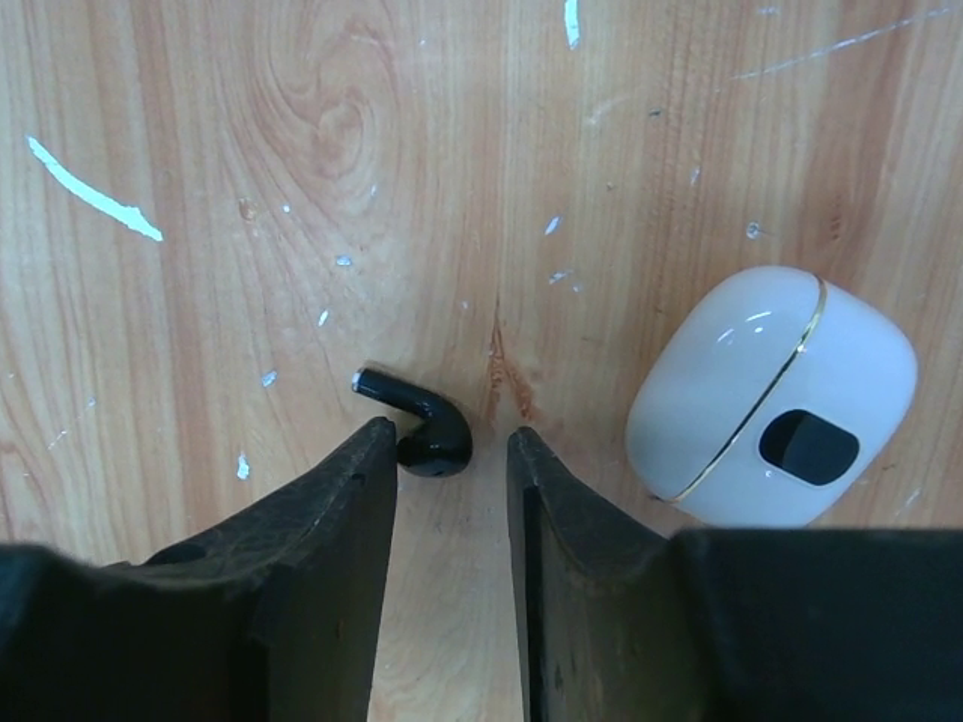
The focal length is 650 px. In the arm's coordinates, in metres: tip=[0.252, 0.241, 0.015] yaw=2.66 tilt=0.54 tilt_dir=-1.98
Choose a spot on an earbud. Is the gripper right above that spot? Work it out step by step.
Earbud: pixel (435, 450)
Spot straight below the gripper: (449, 435)
Offset right in the image ~ -0.003 m
Offset up in the image ~ -0.004 m
Image right, in the arm's axes = (cos(yaw), sin(yaw)) = (cos(2.66), sin(2.66)) = (-0.886, 0.463)
Image up, in the arm's axes = (-sin(yaw), cos(yaw)) = (-0.463, -0.886)
Move = offset right * image right + offset up * image up = -0.003 * (-0.886, 0.463) + (-0.004) * (-0.463, -0.886) = (0.005, 0.002) m
New position = tip + move = (0.252, 0.241) + (0.005, 0.002) = (0.257, 0.243) m
Length of the move = sqrt(0.005**2 + 0.002**2) = 0.005 m
Lined up (within 0.02 m)? 0.005 < 0.02, so yes
